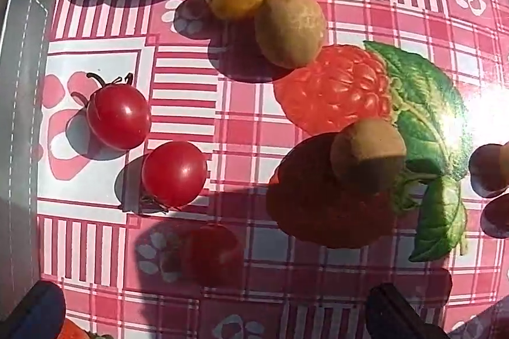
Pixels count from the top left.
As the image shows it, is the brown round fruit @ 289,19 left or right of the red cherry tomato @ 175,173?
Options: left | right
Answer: right
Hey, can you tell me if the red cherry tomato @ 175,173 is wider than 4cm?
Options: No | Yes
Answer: No
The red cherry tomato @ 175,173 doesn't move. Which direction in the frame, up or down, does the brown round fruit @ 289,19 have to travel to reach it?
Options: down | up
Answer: down
